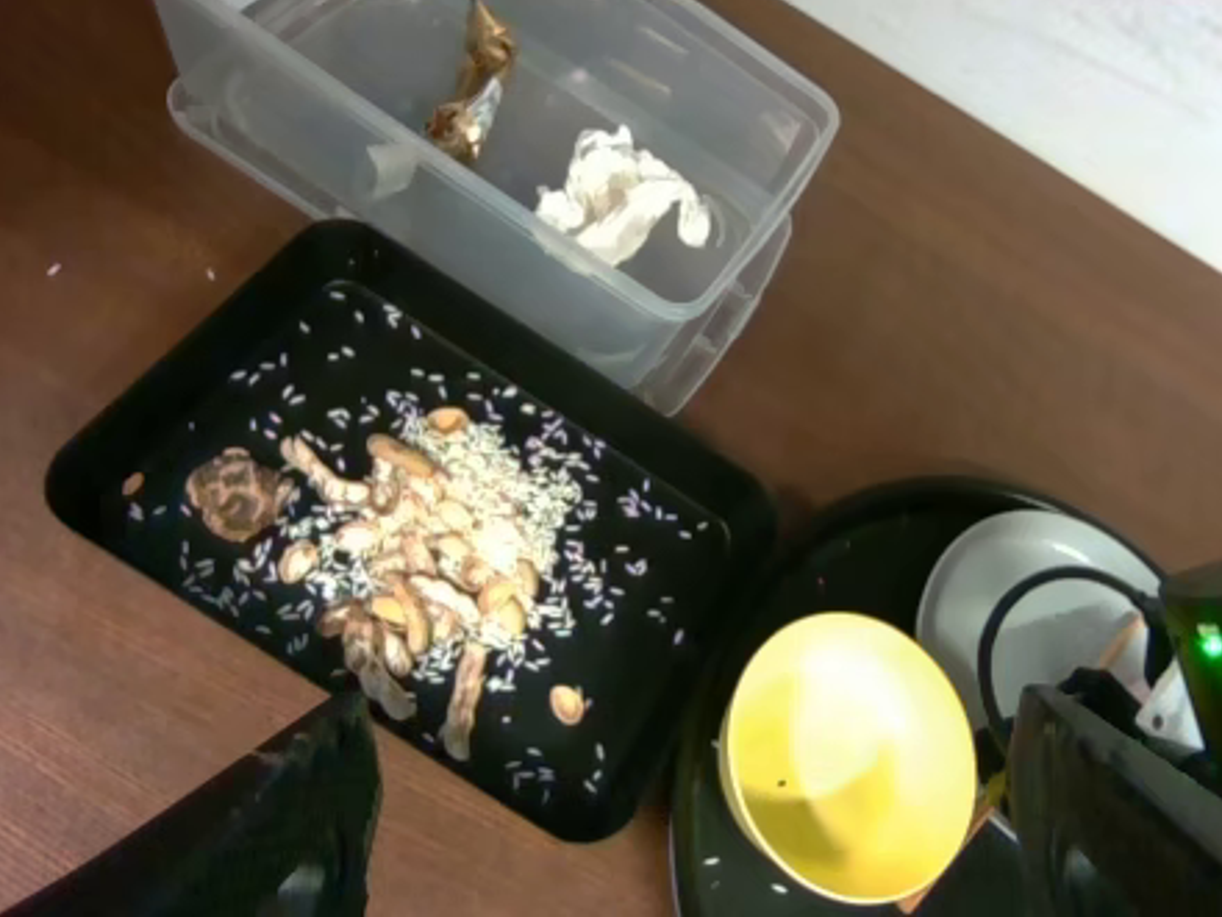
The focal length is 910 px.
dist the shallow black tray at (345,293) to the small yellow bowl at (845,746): 0.336 m.
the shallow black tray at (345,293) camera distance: 0.459 m.
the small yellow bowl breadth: 0.123 m.
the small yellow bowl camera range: 0.434 m.
